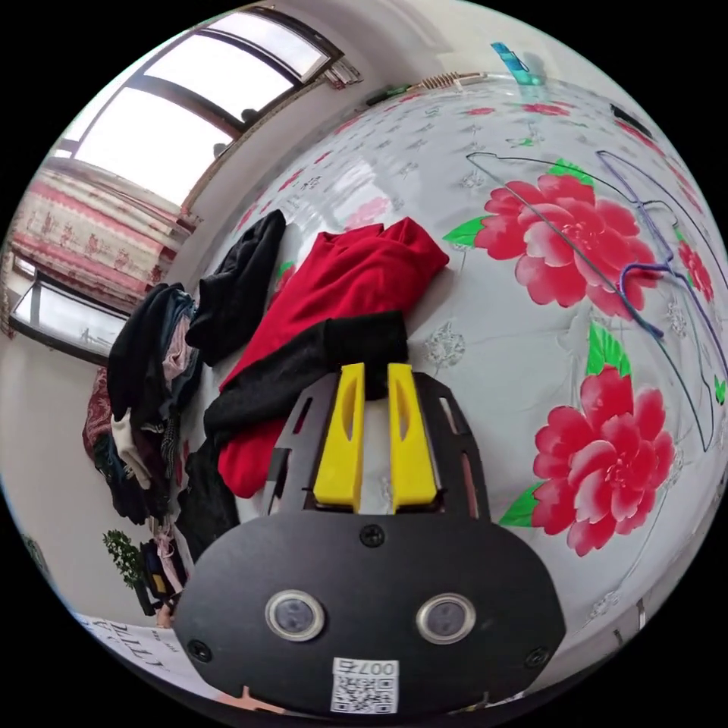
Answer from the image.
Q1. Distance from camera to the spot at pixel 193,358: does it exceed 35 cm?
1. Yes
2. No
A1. 1.

